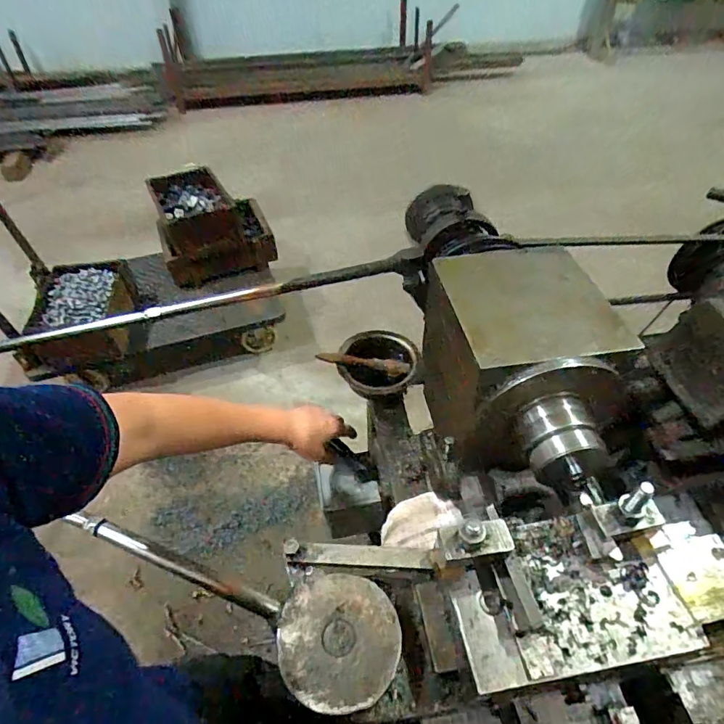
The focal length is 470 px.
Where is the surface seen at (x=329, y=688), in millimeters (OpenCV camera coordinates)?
(-24, 248, 357)

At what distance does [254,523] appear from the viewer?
1.374 m

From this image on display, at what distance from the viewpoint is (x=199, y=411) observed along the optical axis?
1.585 ft

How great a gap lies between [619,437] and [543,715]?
1.320 ft

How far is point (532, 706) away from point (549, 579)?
9.6 centimetres

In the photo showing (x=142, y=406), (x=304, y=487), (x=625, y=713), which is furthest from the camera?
(x=304, y=487)

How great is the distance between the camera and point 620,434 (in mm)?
657

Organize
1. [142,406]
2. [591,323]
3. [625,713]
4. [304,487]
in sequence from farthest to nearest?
[304,487] → [591,323] → [142,406] → [625,713]

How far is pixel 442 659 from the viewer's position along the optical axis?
14.97 inches

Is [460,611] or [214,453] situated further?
[214,453]

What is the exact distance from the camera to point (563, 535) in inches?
15.92

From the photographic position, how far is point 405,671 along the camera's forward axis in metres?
0.391

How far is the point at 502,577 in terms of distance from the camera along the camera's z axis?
1.201 feet

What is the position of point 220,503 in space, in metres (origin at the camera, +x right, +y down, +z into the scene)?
(-0.433, 0.431, 1.438)

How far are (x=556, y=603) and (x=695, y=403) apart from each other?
1.247 feet

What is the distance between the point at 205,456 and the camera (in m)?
1.541

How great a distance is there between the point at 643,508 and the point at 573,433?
0.258 feet

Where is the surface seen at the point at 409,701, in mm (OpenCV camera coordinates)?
(38, 269, 374)

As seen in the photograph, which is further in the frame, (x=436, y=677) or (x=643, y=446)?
(x=643, y=446)

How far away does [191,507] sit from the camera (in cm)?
141.8

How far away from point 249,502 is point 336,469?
79.6cm

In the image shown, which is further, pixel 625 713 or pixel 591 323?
pixel 591 323

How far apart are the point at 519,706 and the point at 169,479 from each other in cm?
136.4
